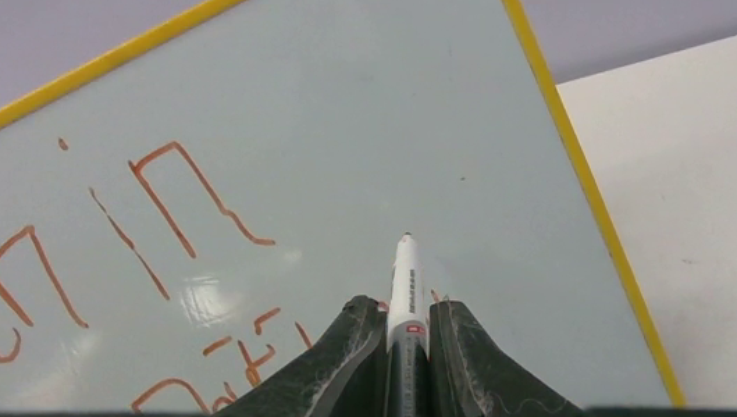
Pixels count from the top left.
From the camera, how far is pixel (86, 267) in metres? Roughly is fine. Just the number.
=> 0.25
Could you figure out which of pixel (467, 323) and pixel (173, 138) is farther away?
=> pixel (173, 138)
which is deeper pixel (419, 310) or pixel (356, 392)
=> pixel (419, 310)
the depth at pixel (255, 107) in metres? Roughly is fine. Just the number.
=> 0.24
